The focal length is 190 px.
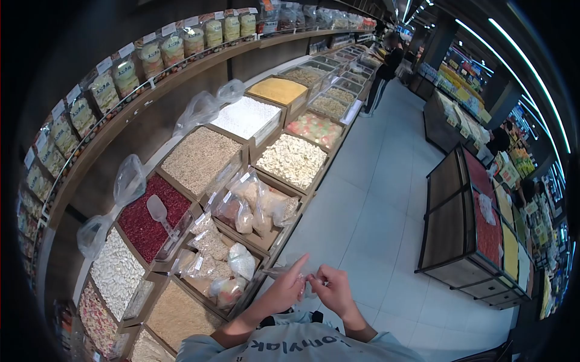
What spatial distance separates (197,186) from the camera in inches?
26.24

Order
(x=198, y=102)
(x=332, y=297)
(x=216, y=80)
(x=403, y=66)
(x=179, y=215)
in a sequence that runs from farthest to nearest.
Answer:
(x=403, y=66)
(x=216, y=80)
(x=198, y=102)
(x=179, y=215)
(x=332, y=297)

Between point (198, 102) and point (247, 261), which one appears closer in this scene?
point (247, 261)

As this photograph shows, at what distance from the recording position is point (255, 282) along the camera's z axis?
0.770 meters

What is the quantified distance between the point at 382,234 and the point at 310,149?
1.434 metres

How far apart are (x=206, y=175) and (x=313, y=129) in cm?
77.8

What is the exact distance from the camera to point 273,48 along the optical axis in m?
1.276

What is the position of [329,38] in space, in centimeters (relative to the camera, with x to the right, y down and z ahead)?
(44.2, -222.5, 194.2)

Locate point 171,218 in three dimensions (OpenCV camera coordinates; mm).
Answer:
(-503, 99, 598)

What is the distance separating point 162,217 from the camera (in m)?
0.555

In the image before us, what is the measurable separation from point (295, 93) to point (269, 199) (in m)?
0.701

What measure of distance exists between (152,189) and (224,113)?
55.0 cm

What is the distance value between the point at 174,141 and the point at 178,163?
213 millimetres

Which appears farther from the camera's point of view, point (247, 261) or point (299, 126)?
point (299, 126)

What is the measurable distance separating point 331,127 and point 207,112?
2.734ft

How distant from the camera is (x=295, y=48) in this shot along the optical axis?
1.509 metres

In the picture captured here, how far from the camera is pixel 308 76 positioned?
1.321 meters

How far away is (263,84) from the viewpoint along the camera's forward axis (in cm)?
106.3

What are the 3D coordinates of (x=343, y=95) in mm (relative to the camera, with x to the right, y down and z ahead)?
(440, -963, 1595)

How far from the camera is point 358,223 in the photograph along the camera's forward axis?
1896 mm

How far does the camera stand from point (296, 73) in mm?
1337

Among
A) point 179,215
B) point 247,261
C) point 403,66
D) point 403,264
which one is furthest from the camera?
point 403,66
